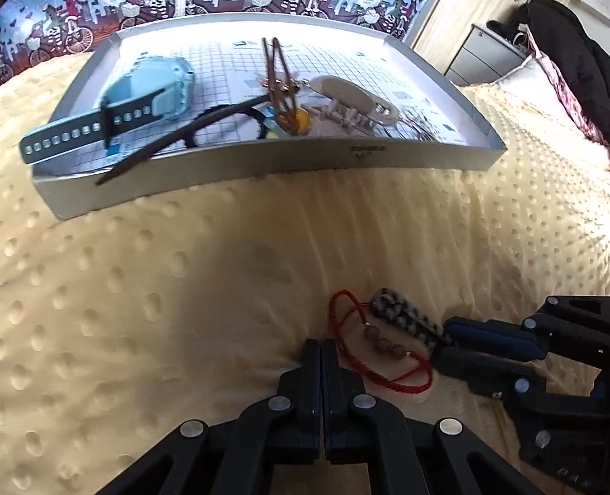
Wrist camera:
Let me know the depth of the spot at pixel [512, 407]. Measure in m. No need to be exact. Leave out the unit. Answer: 0.08
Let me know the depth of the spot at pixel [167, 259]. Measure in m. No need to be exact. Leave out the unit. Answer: 0.11
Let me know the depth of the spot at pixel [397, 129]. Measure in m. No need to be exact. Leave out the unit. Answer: 0.21
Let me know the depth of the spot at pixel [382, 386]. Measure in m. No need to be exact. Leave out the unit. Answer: 0.11
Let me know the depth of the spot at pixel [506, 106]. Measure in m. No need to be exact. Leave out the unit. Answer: 0.51
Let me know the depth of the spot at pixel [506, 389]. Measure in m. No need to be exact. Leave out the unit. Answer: 0.09
